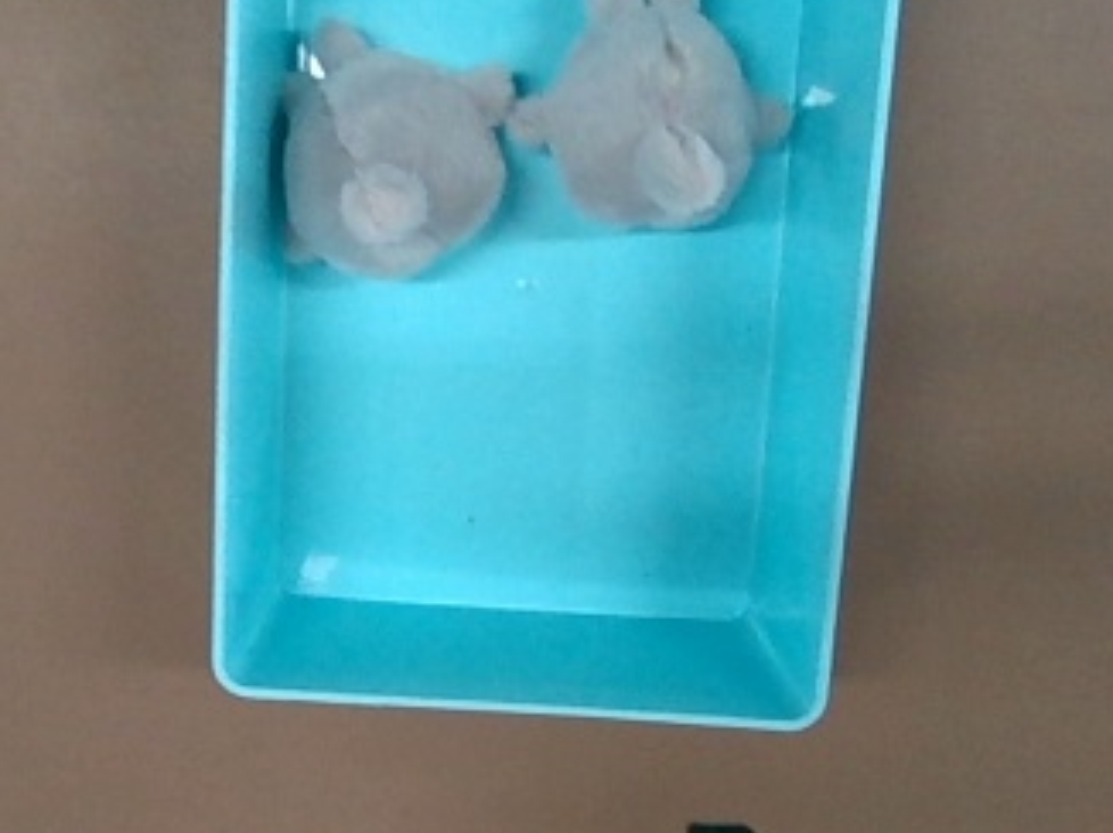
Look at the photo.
What does the small grey plush toy @ 390,155 measure across? Use a full sentence.
Answer:
The width of the small grey plush toy @ 390,155 is 90 mm.
Please tell me whether the small pinkish-grey plush toy @ 650,121 or the blue container is farther from the camera. Use a full sentence.
Answer:
In this photo, of the small pinkish-grey plush toy @ 650,121 and the blue container, the more distant one is the blue container.
